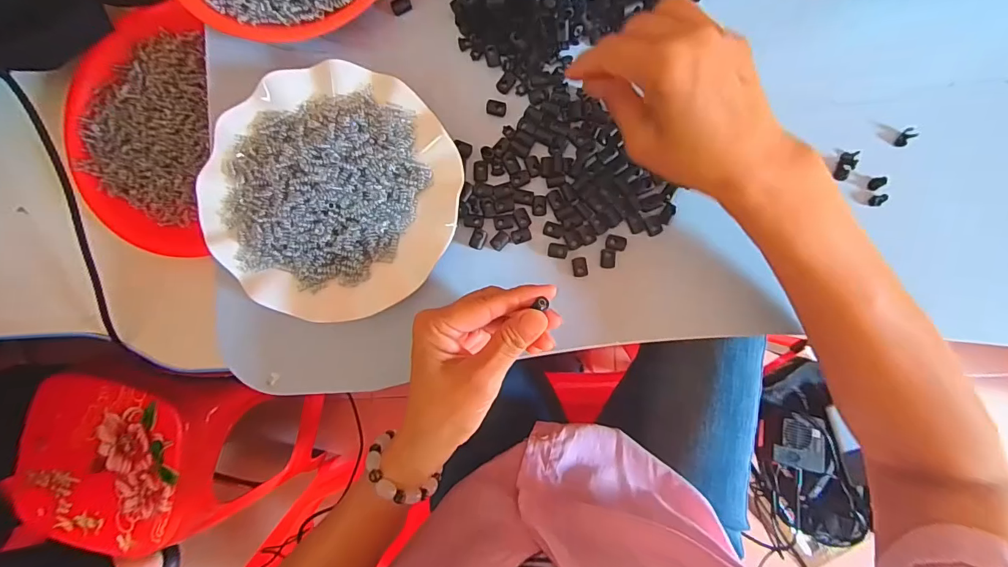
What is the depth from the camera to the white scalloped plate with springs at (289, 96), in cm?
31.6
